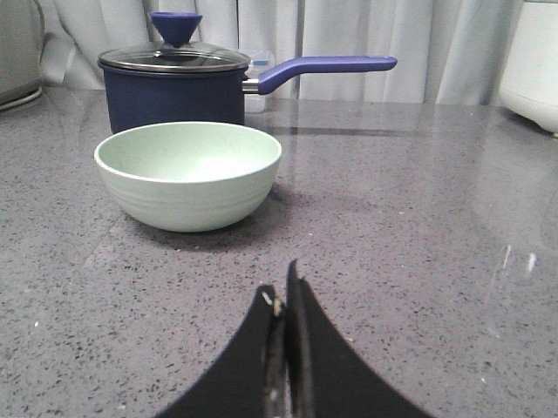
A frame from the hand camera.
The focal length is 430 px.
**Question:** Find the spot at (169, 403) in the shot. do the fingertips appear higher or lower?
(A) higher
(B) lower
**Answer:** (A)

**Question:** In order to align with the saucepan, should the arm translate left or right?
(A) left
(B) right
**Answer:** (A)

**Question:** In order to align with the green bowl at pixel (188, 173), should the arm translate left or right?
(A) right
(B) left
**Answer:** (B)

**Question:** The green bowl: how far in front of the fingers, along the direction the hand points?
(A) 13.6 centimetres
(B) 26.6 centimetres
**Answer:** (B)

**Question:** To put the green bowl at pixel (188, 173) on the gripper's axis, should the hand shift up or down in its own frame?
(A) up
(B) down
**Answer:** (B)

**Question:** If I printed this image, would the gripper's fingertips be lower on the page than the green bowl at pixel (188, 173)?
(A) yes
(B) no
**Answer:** (A)

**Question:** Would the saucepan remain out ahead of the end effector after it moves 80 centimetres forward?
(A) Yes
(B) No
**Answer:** (B)

